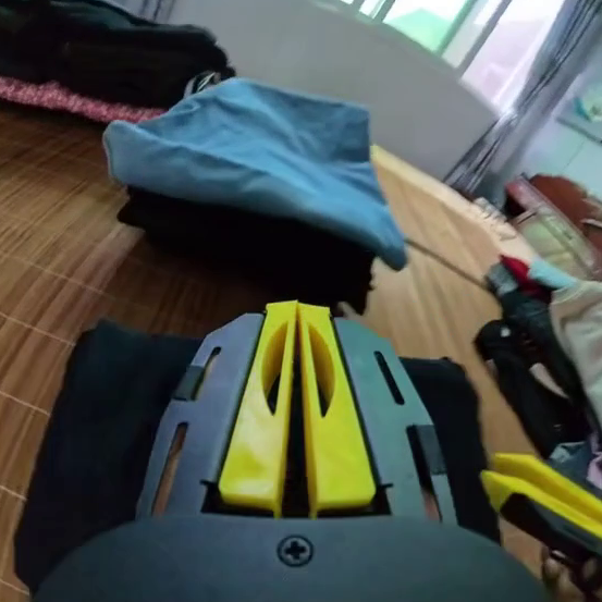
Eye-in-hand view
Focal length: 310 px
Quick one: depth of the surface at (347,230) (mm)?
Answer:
318 millimeters
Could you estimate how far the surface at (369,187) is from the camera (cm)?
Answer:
42 centimeters
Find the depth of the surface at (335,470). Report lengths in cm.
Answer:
6 centimeters
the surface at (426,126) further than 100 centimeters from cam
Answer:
yep
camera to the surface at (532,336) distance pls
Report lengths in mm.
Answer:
608 millimeters
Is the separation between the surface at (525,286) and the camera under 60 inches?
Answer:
yep
